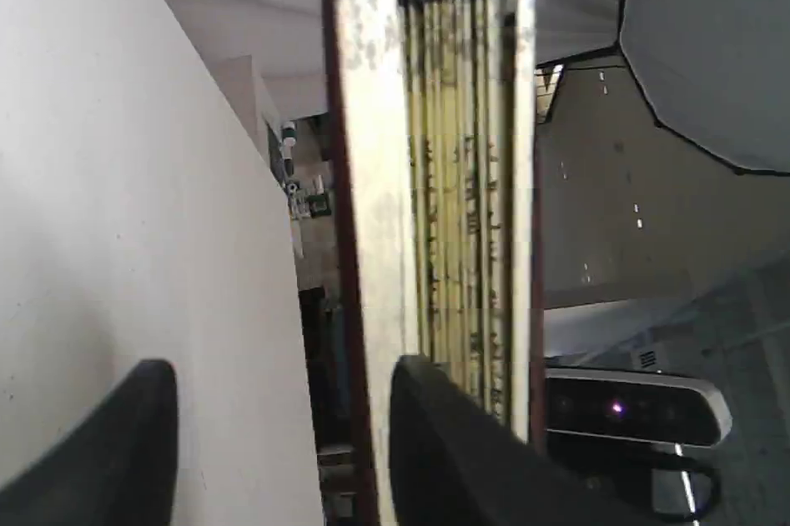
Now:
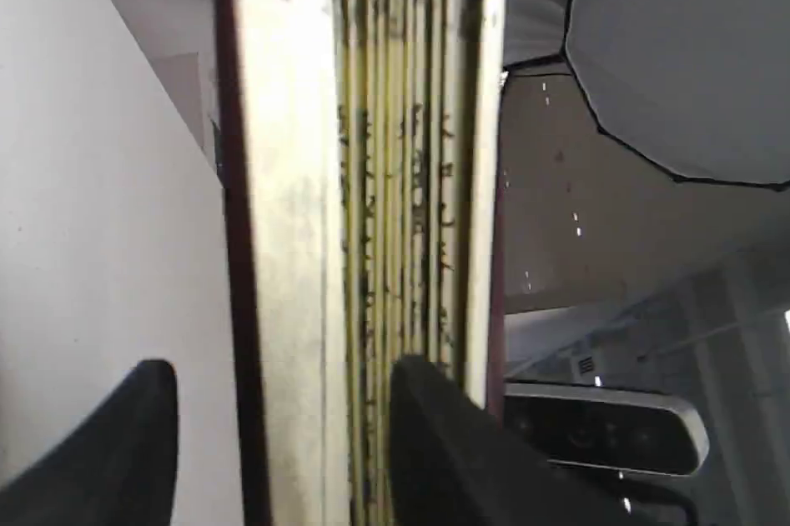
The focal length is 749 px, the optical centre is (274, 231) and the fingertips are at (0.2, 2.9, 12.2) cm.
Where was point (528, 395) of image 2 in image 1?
[564, 377]
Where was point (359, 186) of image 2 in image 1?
[424, 197]
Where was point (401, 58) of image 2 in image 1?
[454, 102]
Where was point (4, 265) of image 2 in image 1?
[115, 266]
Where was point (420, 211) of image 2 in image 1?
[473, 217]
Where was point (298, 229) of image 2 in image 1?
[384, 232]
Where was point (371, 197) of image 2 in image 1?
[434, 206]
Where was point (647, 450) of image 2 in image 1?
[675, 425]
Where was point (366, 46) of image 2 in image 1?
[426, 93]
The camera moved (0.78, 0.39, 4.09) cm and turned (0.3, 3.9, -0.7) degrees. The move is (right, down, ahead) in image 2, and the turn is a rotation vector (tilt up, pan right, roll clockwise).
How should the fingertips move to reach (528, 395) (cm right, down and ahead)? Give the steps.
In image 1: (564, 377)
Lens distortion: small, but the point shifts too little to triangulate reliably
Depth by eye ≈ 31.2 cm
Right of the camera = (x - centre x) * depth / focal length = (528 - 274) * 31.2 / 749 = 10.6 cm
Down from the camera = (y - centre y) * depth / focal length = (395 - 231) * 31.2 / 749 = 6.8 cm
From the fingertips = (right, down, depth) - fingertips = (10.6, 6.8, 31.2) - (0.2, 2.9, 12.2) = (10.4, 3.9, 19.0) cm
Between the fingers? no
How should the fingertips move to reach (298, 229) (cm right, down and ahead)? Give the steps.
In image 1: (384, 232)
Lens distortion: small
Without the rotation = (384, 232) rotated by (-0.3, -3.9, 0.7) degrees = (332, 237)
Disparity in x = 332 - 298 = 34 px
Pixels from centre = 332 - 274 = 58 px
Depth = (focal length * move right - pixels from centre * move ahead) / disparity = (749 * 0.78 - 58 * 4.09) / 34 = (584.22 - 237.22) / 34 = 347 / 34 = 10.2 cm
Right of the camera = (x - centre x) * depth / focal length = (298 - 274) * 10.2 / 749 = 0.3 cm
Down from the camera = (y - centre y) * depth / focal length = (229 - 231) * 10.2 / 749 = 0.0 cm
From the fingertips = (right, down, depth) - fingertips = (0.3, 0.0, 10.2) - (0.2, 2.9, 12.2) = (0.1, -2.9, -2.0) cm
Between the fingers? no
